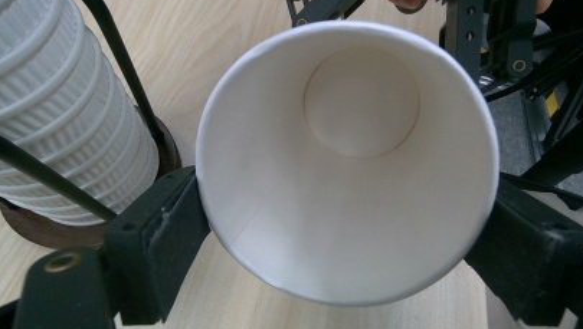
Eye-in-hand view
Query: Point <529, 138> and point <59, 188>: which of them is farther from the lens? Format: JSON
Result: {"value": "point <529, 138>"}
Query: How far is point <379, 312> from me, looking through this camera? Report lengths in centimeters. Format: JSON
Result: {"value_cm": 20.0}
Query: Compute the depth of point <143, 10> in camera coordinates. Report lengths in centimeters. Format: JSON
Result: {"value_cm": 29.4}
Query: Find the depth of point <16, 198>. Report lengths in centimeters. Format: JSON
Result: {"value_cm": 14.8}
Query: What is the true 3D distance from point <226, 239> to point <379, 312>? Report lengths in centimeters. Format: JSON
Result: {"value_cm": 15.6}
